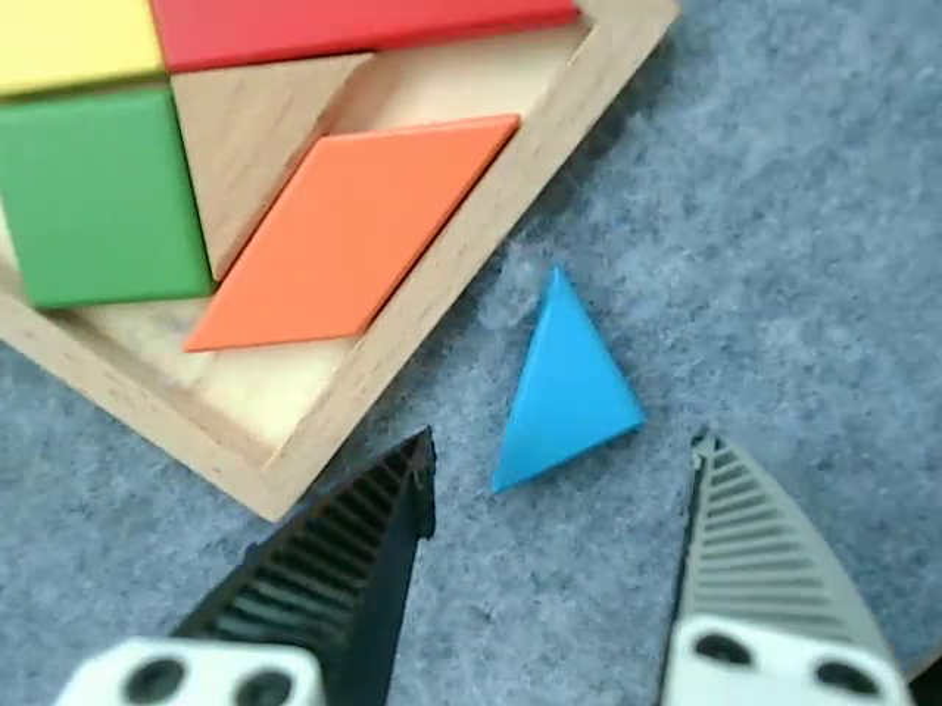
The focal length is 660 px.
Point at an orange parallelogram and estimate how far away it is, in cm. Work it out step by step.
Location: (353, 222)
Endpoints: (287, 184), (406, 274)
Size in pixels = √((406 - 287)² + (274 - 184)²) = 149 px
Actual size ≈ 2.6 cm
Distance = focal length × actual size / size in pixels = 660 × 2.6 / 149 = 11.5 cm
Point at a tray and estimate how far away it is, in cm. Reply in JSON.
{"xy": [133, 399], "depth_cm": 13.2}
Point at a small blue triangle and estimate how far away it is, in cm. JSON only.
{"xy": [565, 386], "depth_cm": 12.7}
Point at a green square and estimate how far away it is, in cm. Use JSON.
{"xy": [96, 190], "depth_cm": 11.9}
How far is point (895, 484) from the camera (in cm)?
13.7
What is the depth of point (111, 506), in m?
0.149
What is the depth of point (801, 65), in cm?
11.5
